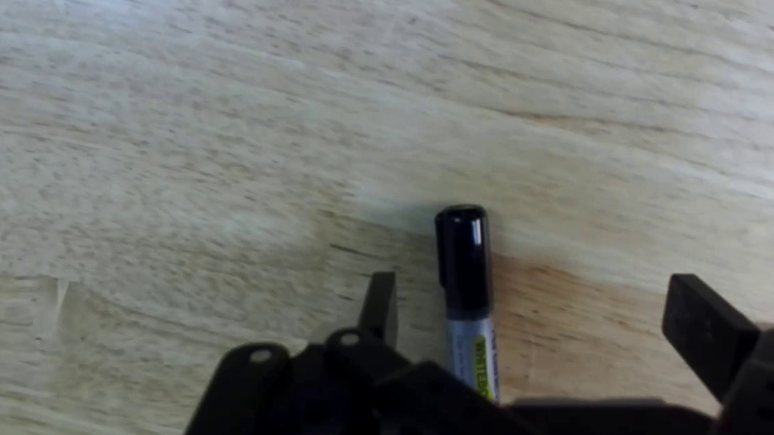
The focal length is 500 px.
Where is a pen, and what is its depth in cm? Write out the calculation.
Location: (468, 264)
Endpoints: (445, 304), (490, 301)
Size in pixels = √((490 − 445)² + (304 − 301)²) = 45 px
Physical size ≈ 1.6 cm
Distance = focal length × physical size ÷ size in pixels = 500 × 1.6 ÷ 45 = 17.8 cm
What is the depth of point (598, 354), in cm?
19.7
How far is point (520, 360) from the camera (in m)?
0.198
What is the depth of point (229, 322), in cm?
19.6
